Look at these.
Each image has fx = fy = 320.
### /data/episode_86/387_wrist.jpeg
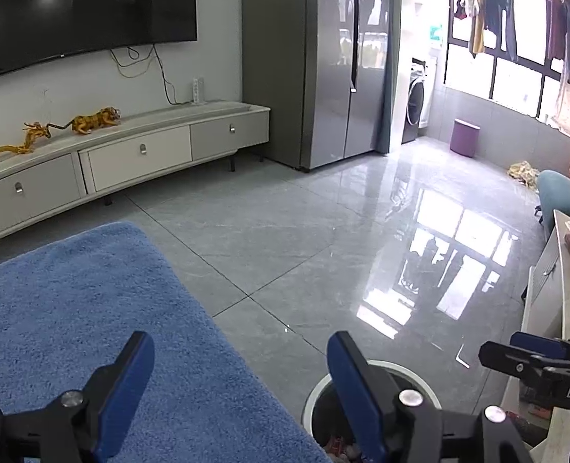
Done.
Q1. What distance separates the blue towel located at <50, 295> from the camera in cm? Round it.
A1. 31 cm.

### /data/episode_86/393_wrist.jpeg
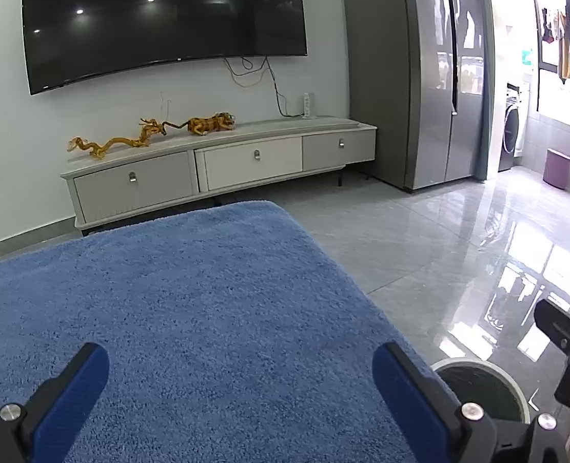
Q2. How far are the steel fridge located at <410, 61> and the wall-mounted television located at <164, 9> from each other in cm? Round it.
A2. 139 cm.

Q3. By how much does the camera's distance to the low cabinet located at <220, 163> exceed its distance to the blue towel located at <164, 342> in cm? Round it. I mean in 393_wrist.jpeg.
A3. 127 cm.

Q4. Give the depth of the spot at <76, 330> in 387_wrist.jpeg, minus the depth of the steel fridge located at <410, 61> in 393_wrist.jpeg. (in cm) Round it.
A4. -129 cm.

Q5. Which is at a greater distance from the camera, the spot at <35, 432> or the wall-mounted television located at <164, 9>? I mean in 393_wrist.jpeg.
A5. The wall-mounted television located at <164, 9>.

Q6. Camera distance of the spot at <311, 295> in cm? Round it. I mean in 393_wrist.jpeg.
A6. 35 cm.

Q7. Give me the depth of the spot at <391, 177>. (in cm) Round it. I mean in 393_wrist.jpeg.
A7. 201 cm.

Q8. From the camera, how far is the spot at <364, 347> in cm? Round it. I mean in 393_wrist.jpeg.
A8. 28 cm.

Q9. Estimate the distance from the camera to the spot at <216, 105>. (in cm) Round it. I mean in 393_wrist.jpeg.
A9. 168 cm.

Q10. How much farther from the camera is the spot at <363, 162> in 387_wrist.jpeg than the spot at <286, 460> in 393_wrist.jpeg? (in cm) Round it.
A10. 218 cm.

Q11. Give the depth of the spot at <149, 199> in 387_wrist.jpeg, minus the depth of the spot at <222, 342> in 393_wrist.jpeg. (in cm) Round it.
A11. 129 cm.

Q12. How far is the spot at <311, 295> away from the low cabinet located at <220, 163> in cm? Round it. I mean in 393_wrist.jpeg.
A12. 132 cm.

